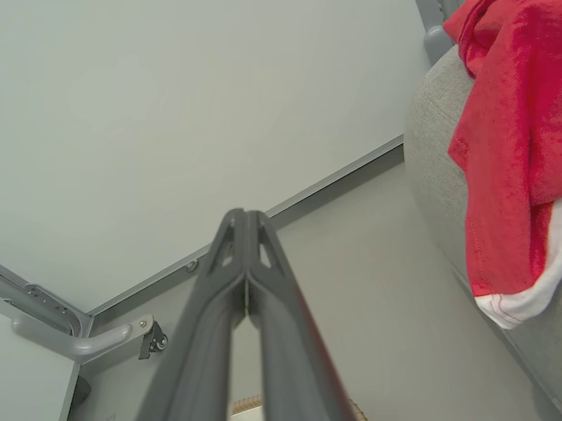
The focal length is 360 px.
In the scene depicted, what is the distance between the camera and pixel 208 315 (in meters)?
0.070

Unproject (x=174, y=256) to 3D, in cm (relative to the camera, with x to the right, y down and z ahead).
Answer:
(-24.3, 10.6, 80.8)

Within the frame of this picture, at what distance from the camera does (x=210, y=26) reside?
53.3 cm

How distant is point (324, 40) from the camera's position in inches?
22.94

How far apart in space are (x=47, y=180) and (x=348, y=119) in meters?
0.579

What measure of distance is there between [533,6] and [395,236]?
49.5 cm

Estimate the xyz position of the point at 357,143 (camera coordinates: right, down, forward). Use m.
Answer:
(0.147, -0.129, 0.716)

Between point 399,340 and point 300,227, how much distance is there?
0.320 m

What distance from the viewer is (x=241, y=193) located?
736 millimetres

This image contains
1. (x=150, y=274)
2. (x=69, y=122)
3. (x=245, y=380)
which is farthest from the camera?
(x=150, y=274)

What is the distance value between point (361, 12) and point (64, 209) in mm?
650

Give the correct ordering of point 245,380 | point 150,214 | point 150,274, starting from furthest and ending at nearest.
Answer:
point 150,274 > point 150,214 > point 245,380

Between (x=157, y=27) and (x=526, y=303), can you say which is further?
(x=157, y=27)

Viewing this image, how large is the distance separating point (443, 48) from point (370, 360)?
1.666 feet

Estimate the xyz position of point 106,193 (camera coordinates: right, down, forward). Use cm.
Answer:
(-34.3, -3.3, 67.4)

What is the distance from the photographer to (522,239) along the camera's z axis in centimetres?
23.2

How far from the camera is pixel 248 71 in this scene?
0.587 m

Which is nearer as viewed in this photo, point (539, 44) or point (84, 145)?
point (539, 44)

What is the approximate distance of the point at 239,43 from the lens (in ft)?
1.829

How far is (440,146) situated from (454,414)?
343 millimetres

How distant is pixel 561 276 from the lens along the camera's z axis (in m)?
0.226

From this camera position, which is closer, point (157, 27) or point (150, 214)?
point (157, 27)

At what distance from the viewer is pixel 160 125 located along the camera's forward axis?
0.613m
